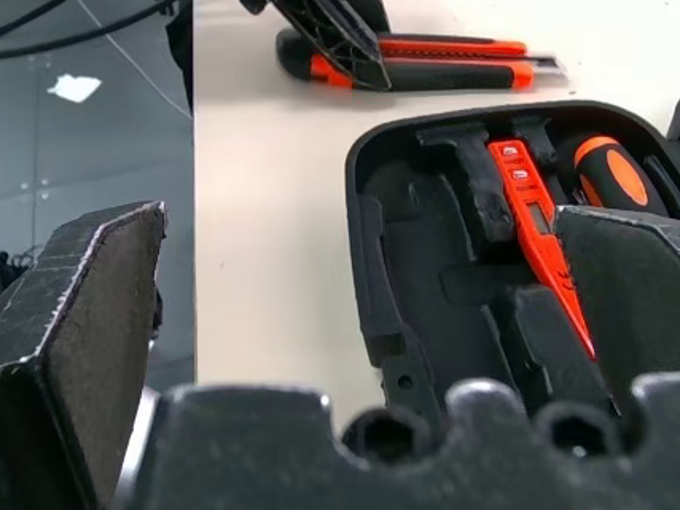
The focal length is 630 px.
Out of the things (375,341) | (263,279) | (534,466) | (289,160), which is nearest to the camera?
(534,466)

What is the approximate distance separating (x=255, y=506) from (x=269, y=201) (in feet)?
0.791

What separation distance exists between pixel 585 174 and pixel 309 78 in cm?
14.7

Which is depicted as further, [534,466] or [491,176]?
[491,176]

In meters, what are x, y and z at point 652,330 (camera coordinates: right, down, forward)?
(0.038, 0.009, 0.078)

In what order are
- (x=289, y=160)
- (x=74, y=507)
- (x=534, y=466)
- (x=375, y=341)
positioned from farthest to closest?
(x=289, y=160)
(x=375, y=341)
(x=74, y=507)
(x=534, y=466)

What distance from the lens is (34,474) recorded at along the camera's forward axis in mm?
62

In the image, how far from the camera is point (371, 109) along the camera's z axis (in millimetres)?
318

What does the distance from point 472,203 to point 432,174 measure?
2.8 centimetres

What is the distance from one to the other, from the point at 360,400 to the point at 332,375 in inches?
0.55

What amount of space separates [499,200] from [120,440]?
0.678ft

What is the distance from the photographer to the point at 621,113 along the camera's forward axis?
0.276m

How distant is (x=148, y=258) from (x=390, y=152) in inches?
7.54

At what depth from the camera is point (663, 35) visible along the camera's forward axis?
0.354 meters

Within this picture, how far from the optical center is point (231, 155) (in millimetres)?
299

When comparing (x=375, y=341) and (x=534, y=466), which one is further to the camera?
(x=375, y=341)

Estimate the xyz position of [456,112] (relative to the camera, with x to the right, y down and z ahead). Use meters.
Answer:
(0.051, -0.063, 0.275)

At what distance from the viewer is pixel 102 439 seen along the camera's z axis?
0.071m

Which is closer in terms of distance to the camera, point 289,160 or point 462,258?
point 462,258

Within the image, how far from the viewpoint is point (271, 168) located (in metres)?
0.294

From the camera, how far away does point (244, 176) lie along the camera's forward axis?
291mm

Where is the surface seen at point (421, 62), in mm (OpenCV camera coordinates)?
(42, -99, 319)

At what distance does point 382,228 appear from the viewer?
24.8cm
